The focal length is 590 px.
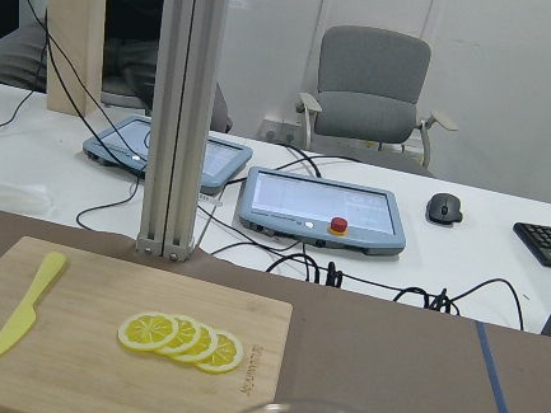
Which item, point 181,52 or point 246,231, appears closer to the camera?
point 181,52

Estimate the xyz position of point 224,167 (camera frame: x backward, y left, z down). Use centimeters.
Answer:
(-117.0, 10.2, -7.9)

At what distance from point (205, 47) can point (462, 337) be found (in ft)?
1.47

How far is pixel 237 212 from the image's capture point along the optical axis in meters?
1.08

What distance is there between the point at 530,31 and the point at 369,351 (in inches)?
84.74

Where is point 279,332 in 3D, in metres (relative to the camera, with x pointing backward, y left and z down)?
(-0.625, -0.004, 0.134)

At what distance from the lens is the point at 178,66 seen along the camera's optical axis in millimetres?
611

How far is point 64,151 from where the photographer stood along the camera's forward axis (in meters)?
1.17

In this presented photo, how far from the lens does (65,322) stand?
1.881 ft

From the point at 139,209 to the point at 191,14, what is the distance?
1.651 ft

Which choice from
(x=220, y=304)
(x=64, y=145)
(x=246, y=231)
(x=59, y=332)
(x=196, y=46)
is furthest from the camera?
(x=64, y=145)

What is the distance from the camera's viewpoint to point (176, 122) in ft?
2.09

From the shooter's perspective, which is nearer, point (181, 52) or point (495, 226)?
point (181, 52)

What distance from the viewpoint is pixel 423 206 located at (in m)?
1.26

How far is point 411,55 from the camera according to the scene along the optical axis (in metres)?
2.31

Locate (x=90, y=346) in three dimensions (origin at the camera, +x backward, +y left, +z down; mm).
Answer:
(-551, 176, 134)

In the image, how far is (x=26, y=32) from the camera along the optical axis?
5.041 ft

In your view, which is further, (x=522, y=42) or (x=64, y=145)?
(x=522, y=42)

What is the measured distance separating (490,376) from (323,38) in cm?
178.3

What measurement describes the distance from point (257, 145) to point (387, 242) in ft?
1.48

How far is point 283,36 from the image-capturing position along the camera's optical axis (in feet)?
8.17

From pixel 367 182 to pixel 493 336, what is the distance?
0.62 meters

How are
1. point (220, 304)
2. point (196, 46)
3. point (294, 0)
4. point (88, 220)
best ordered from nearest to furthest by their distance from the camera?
point (196, 46)
point (220, 304)
point (88, 220)
point (294, 0)
